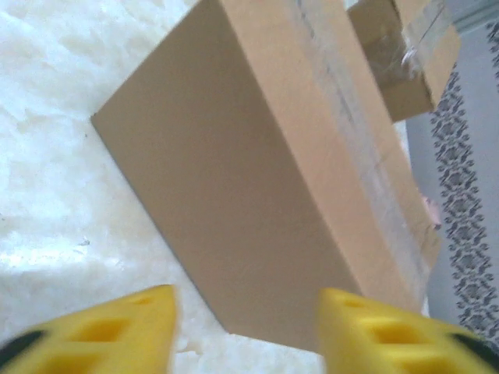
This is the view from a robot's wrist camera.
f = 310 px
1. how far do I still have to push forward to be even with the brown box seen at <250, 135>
7.8 cm
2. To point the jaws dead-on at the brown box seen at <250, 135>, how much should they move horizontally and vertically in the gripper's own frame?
right by 0.2 cm / up by 2.9 cm
